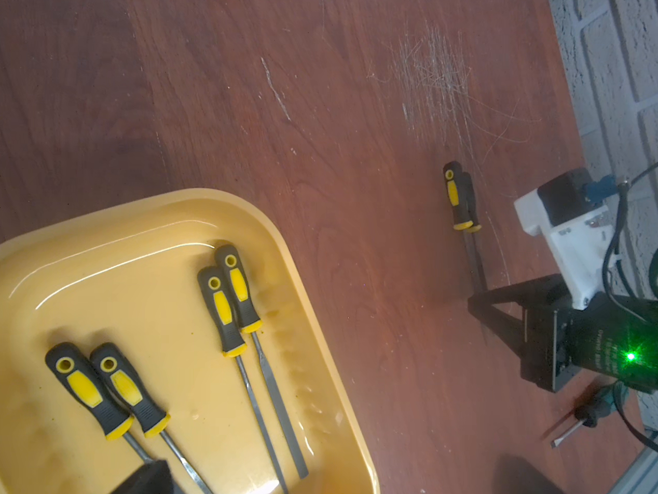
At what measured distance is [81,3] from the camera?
10.07 inches

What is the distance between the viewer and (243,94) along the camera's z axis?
297 millimetres

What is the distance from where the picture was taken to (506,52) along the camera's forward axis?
1.583 ft

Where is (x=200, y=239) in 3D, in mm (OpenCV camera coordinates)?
(-94, -4, 257)

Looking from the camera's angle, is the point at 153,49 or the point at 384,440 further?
the point at 384,440

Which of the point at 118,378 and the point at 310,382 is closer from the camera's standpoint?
the point at 118,378

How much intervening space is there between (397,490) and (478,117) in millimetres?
397

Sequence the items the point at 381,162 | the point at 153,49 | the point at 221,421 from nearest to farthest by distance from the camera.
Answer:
the point at 221,421 < the point at 153,49 < the point at 381,162

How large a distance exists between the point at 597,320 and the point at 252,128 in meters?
0.297

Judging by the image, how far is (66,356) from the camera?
202 millimetres

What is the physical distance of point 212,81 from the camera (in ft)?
0.944

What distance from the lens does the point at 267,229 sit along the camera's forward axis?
220 mm

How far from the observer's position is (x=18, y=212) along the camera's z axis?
0.718 ft

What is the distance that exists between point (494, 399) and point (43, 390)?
397 mm

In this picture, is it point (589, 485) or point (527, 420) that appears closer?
point (527, 420)

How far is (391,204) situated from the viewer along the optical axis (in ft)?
1.141

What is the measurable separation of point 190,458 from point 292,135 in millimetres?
248

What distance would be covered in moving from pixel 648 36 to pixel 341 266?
56.2 cm

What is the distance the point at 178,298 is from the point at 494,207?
0.362 meters

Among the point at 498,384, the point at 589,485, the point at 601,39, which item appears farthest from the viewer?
the point at 601,39

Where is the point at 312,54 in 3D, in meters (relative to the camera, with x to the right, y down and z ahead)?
(-0.015, -0.166, 0.335)

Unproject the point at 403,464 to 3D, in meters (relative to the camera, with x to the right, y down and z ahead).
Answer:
(0.069, 0.189, 0.309)

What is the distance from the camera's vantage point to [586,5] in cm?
55.9
